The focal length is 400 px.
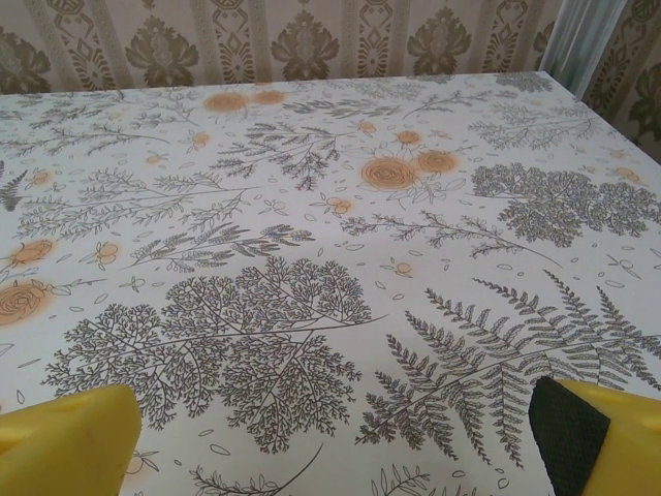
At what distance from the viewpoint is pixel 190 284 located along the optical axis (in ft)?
0.729

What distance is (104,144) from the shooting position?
12.73 inches

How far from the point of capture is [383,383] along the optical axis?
182 millimetres

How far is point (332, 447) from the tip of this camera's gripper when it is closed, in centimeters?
8.3

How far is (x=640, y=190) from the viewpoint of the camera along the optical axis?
11.33 inches

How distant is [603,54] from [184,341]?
469 mm

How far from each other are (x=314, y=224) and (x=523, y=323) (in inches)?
5.21

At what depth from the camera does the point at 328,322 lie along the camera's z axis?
8.08 inches

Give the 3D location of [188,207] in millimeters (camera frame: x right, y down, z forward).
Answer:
(-97, -27, 269)

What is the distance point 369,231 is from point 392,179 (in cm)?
6.0

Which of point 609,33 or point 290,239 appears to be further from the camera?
point 609,33

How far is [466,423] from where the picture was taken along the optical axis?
17.0 centimetres

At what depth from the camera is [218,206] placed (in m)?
0.270

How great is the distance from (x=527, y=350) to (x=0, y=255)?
0.297m

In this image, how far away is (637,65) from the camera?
367 mm

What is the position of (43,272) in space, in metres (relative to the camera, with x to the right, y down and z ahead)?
(-0.165, 0.014, 0.227)

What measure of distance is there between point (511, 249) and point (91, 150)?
0.319 metres

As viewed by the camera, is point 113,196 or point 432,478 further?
point 113,196

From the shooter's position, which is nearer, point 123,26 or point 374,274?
point 374,274

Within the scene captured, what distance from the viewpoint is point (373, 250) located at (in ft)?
0.795

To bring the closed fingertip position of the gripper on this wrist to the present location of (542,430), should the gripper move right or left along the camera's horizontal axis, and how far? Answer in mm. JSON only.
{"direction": "right", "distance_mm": 46}

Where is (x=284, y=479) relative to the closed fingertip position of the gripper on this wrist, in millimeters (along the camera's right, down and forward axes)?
(-20, 54, 61)

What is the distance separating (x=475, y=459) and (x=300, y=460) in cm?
7.0

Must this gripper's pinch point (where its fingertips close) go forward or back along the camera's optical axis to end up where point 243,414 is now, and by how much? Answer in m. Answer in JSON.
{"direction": "forward", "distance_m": 0.078}

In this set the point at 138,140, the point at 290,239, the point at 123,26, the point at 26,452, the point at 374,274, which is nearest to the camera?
the point at 26,452

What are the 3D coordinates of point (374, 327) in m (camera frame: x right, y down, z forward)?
(0.021, 0.040, 0.204)

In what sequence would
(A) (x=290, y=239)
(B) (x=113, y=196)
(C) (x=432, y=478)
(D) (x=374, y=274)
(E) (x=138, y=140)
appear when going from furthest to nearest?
(E) (x=138, y=140) > (B) (x=113, y=196) > (A) (x=290, y=239) > (D) (x=374, y=274) > (C) (x=432, y=478)
